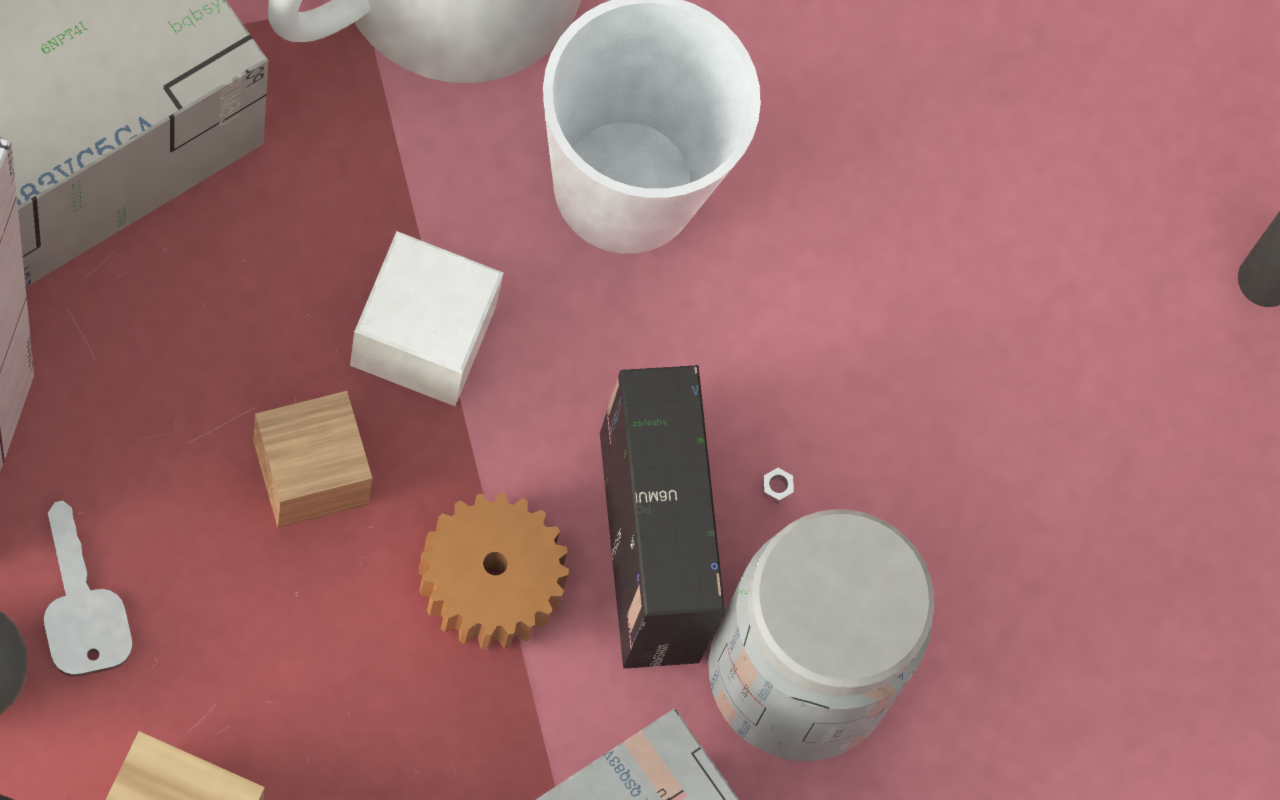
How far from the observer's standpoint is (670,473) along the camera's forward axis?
4.321 ft

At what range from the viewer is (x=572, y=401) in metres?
1.393

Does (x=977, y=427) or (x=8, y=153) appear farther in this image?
(x=977, y=427)

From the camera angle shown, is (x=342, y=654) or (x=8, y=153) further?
(x=342, y=654)

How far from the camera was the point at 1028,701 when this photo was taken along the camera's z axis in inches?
54.26

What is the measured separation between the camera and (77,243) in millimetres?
1378

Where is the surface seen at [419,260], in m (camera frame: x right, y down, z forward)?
(-0.071, -0.045, 1.363)

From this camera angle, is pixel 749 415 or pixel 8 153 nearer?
pixel 8 153

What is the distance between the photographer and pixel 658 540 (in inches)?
51.57

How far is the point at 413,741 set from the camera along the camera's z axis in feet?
4.437

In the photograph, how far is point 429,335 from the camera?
135.5 cm

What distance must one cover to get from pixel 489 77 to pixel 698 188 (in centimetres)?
11.9

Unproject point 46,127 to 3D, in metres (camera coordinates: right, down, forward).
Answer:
(-0.185, -0.085, 1.323)

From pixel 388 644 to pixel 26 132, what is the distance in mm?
200

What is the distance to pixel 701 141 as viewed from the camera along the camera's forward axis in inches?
55.11

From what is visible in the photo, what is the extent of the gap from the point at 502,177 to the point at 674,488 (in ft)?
0.500

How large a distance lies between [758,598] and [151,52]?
0.260m

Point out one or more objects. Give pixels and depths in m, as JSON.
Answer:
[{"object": "block", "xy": [425, 318], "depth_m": 1.357}, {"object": "key", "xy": [82, 610], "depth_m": 1.350}]
